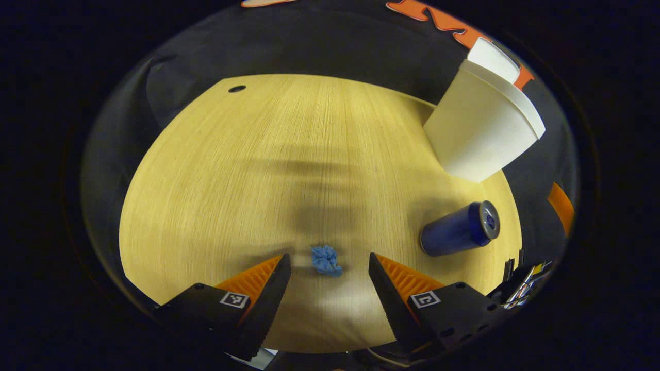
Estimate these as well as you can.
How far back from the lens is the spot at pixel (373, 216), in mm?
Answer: 198
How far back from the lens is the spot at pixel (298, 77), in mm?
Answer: 342
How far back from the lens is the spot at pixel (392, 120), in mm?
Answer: 307
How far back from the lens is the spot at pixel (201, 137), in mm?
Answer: 209
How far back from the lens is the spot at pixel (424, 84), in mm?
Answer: 319
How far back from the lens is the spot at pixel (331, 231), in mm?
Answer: 179
